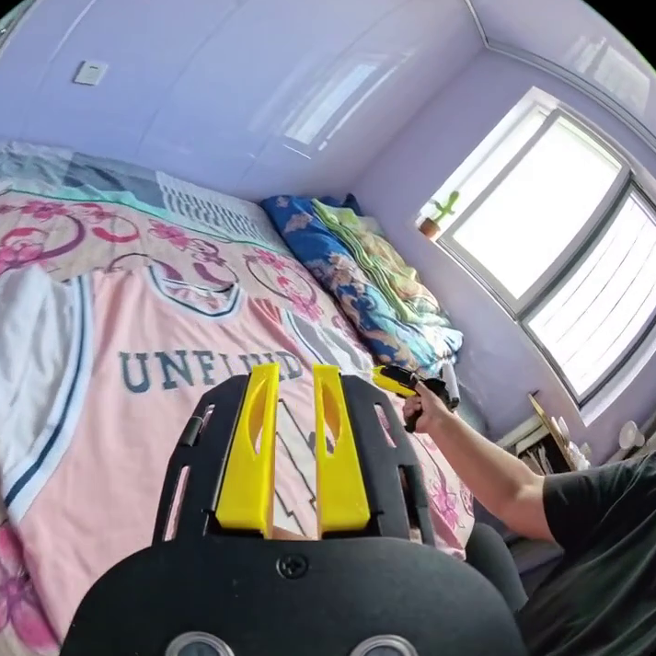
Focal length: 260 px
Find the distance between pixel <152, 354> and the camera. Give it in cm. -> 31.7 centimetres
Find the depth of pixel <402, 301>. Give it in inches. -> 42.5 inches
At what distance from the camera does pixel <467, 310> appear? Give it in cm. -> 136.5 centimetres
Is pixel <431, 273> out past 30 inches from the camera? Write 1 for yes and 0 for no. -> 1
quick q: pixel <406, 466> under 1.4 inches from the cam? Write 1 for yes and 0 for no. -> 0
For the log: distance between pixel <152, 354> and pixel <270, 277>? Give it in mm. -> 529 millimetres
